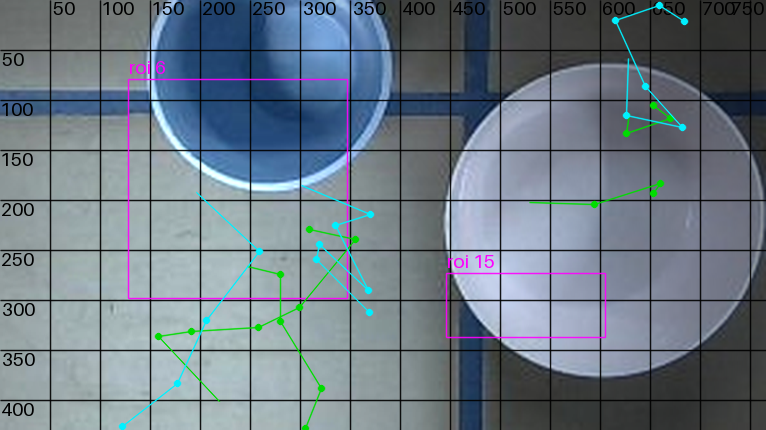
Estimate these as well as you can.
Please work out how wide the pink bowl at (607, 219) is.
Probably around 119 mm.
